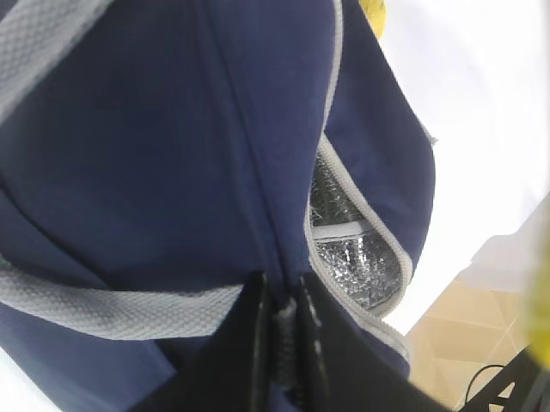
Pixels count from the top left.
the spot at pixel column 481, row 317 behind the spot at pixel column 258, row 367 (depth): 157.8 cm.
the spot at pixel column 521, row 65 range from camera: 56.0 cm.
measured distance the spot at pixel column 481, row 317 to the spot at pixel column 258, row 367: 182.7 cm.
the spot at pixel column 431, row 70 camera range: 46.5 cm.
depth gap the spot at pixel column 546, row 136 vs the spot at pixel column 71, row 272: 43.5 cm.
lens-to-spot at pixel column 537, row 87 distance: 57.8 cm.
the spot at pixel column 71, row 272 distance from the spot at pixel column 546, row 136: 62.4 cm.
